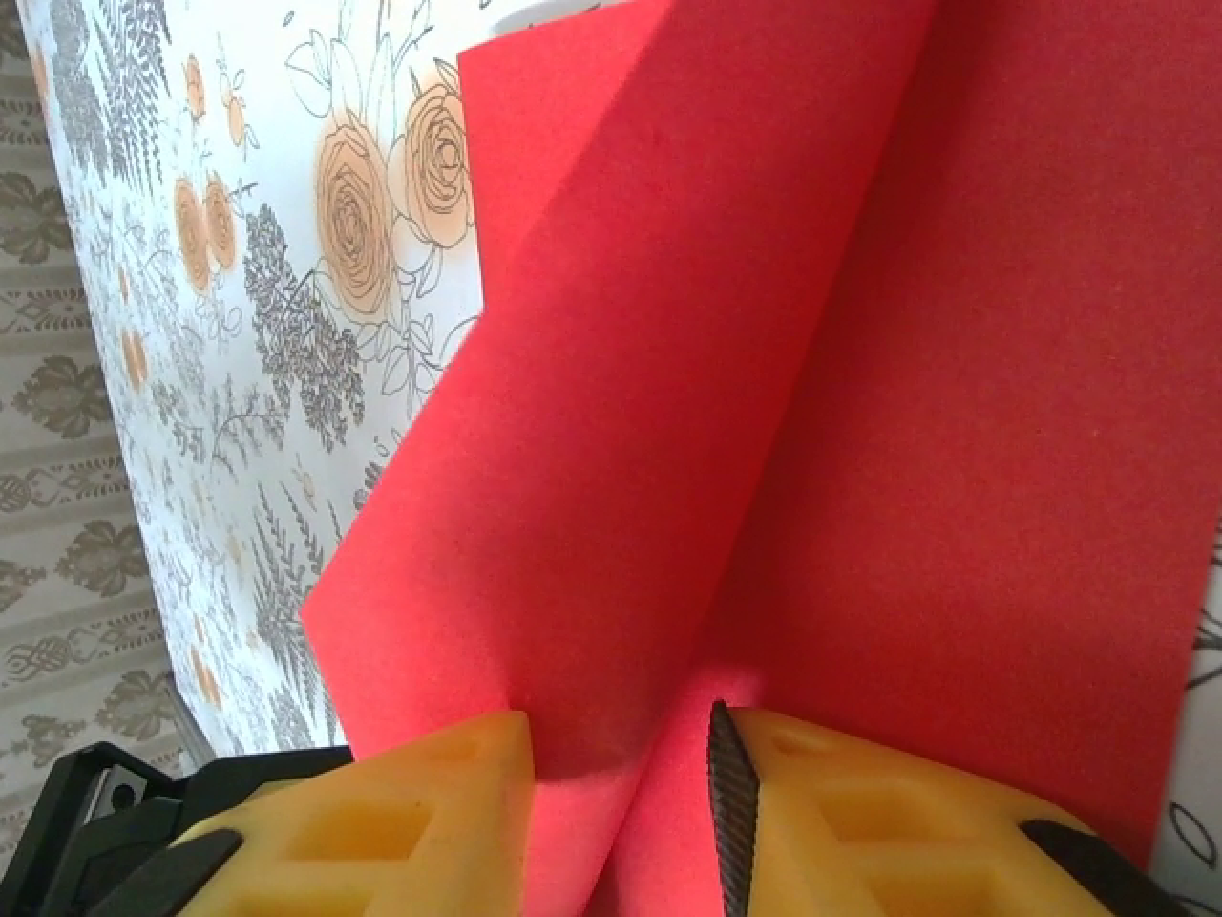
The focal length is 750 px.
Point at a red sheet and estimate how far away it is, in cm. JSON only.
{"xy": [965, 564], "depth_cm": 6.9}
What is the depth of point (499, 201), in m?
0.113
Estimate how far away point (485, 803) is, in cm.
6.7
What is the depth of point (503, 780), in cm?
7.3
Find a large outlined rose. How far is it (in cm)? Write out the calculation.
Pixel: (350, 180)
Edge pixels: (348, 113), (360, 321)
Size in pixels = sqrt((360 - 348)^2 + (321 - 113)^2) = 208 px
True size: about 4.2 cm
Distance = focal length * true size / size in pixels = 750 * 4.2 / 208 = 15.1 cm
